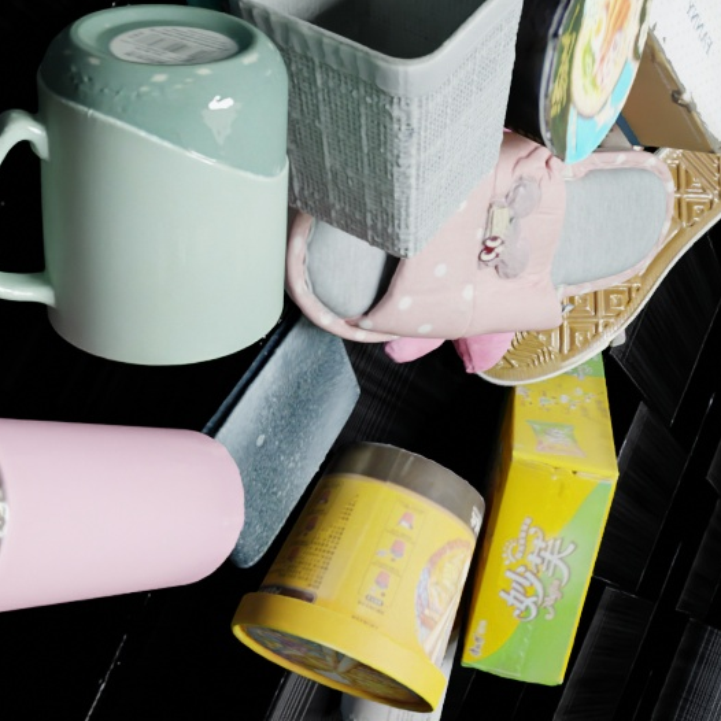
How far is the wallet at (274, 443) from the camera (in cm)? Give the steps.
Edge pixels: (350, 361), (231, 555)
Actual size across the view: about 11.6 cm
Size in the image = sqrt((350 - 231)^2 + (555 - 361)^2) = 228 px
Focal length: about 1260 px
Depth = focal length * actual size / size in the image = 1260 * 11.6 / 228 = 64.1 cm
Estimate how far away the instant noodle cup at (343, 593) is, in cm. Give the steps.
Edge pixels: (418, 455), (327, 686)
Actual size across the view: about 13.7 cm
Size in the image = sqrt((418 - 327)^2 + (686 - 455)^2) = 248 px
Depth = focal length * actual size / size in the image = 1260 * 13.7 / 248 = 69.6 cm
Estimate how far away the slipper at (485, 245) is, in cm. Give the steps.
Edge pixels: (301, 312), (670, 176)
Actual size across the view: about 20.4 cm
Size in the image = sqrt((670 - 301)^2 + (312 - 176)^2) = 393 px
Depth = focal length * actual size / size in the image = 1260 * 20.4 / 393 = 65.4 cm
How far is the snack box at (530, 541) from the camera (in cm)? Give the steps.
Edge pixels: (591, 358), (527, 682)
Actual size across the view: about 22.8 cm
Size in the image = sqrt((591 - 527)^2 + (682 - 358)^2) = 330 px
Depth = focal length * actual size / size in the image = 1260 * 22.8 / 330 = 87.1 cm
